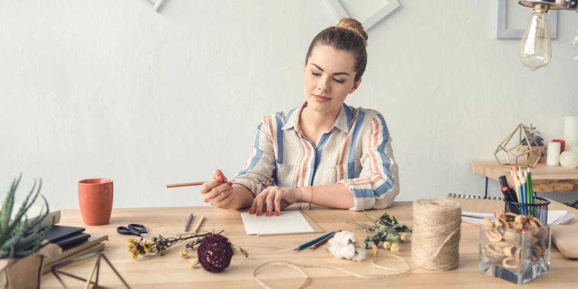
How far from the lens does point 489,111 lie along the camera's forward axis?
2760mm

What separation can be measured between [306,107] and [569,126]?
1.73m

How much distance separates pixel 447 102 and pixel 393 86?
319 millimetres

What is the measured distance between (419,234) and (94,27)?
2141mm

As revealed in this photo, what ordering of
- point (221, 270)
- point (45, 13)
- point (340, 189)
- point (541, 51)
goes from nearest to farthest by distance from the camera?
point (221, 270) < point (541, 51) < point (340, 189) < point (45, 13)

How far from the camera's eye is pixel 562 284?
835 mm

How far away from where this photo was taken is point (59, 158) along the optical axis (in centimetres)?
256

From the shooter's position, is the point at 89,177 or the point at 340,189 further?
the point at 89,177

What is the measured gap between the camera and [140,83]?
2.56m

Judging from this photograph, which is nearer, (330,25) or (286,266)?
(286,266)

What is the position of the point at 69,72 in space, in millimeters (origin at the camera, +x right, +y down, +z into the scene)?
(-1113, -366, 2508)

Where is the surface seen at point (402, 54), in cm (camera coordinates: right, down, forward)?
(62, -49, 268)

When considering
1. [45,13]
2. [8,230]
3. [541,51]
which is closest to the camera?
[8,230]

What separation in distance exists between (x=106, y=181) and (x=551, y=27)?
251 centimetres

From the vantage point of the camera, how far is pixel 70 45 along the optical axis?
2494mm

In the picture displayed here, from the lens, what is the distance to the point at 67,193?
102 inches

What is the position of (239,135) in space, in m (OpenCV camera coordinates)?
(-0.27, -0.05, 2.66)

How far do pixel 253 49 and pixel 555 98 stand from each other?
5.60 ft

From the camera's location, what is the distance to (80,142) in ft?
8.40

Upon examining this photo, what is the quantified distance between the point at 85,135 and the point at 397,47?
171 cm

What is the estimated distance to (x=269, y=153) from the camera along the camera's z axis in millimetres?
1768

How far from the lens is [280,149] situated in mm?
1768

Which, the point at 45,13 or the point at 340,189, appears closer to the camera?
the point at 340,189
